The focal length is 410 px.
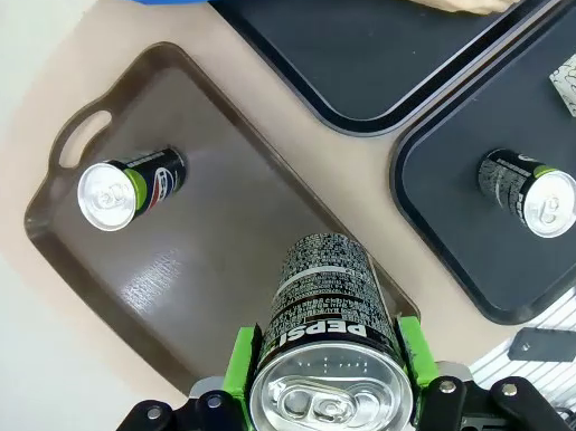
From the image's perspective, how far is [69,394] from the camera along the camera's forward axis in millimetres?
521

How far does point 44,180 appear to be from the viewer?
386 mm

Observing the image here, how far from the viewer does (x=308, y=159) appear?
378 mm

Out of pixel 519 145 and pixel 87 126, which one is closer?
pixel 519 145

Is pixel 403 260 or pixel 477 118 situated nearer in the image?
pixel 477 118

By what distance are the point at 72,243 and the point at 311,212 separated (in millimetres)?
282

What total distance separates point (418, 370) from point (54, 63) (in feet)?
1.467

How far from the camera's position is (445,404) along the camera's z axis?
3.47 inches

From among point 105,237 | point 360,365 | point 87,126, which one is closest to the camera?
point 360,365

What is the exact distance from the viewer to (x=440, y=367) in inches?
4.23

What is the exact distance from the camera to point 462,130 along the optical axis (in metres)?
0.353

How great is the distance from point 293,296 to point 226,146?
0.867ft

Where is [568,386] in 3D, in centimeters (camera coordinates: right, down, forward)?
(54.8, 34.0, 60.9)

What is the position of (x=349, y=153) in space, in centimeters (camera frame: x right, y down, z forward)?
(5.7, -5.8, 37.3)

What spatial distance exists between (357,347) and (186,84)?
1.079 ft

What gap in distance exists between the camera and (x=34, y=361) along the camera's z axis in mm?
508

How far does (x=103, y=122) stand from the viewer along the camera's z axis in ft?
1.253

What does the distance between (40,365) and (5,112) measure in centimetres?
37.1

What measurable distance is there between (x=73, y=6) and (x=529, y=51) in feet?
1.538

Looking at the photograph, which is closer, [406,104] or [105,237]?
[406,104]

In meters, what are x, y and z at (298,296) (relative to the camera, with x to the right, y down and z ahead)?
(0.003, 0.028, 0.138)

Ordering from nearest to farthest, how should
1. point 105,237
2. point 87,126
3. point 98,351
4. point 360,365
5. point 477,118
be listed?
point 360,365 → point 477,118 → point 87,126 → point 105,237 → point 98,351

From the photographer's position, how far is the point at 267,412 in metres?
0.107
